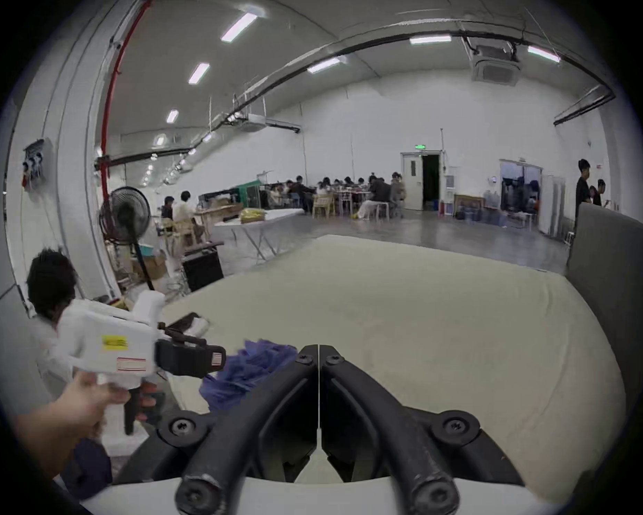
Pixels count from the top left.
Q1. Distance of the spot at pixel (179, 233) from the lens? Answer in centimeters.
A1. about 309.3 cm

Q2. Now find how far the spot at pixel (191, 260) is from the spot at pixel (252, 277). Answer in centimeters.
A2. about 102.9 cm

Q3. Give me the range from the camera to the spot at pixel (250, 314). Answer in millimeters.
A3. about 680 mm

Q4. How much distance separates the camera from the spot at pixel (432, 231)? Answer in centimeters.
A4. about 383.1 cm

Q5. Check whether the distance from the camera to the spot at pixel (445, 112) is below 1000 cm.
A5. yes

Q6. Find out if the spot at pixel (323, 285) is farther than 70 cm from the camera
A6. yes

